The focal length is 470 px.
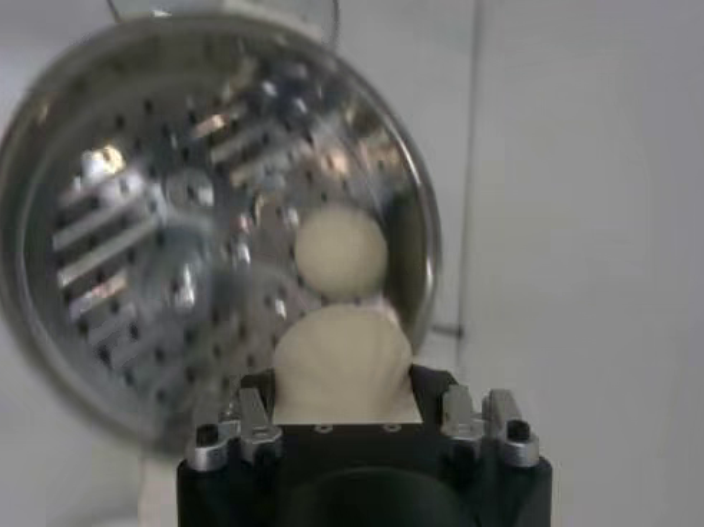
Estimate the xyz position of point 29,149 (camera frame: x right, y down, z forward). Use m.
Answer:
(-0.206, -0.073, 0.289)

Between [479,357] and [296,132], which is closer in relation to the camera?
[296,132]

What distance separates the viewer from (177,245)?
0.35 metres

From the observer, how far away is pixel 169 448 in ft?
0.93

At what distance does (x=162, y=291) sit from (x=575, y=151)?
46.2 cm

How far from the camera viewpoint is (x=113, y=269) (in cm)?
32.9

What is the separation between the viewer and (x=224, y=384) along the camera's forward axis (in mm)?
349

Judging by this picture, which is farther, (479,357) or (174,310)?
(479,357)

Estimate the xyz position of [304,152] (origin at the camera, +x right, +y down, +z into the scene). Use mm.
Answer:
(-41, -96, 408)

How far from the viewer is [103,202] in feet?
1.10

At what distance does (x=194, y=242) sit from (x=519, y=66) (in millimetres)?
514

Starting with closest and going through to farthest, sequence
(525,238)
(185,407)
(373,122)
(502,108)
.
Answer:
1. (185,407)
2. (373,122)
3. (525,238)
4. (502,108)

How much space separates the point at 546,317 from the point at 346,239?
0.29m

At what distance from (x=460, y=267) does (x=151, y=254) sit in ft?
1.38

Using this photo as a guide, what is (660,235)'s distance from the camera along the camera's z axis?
443 mm

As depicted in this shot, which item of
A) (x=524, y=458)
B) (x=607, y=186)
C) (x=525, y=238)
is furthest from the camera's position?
(x=525, y=238)

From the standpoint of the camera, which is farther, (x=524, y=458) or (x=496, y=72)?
(x=496, y=72)

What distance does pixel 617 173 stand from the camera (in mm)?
492

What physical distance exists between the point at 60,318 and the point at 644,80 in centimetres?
56.5

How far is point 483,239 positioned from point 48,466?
552 millimetres

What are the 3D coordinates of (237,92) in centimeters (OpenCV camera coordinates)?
(-9.5, -14.1, 38.7)

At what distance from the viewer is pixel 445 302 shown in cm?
62.3

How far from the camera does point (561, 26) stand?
597mm
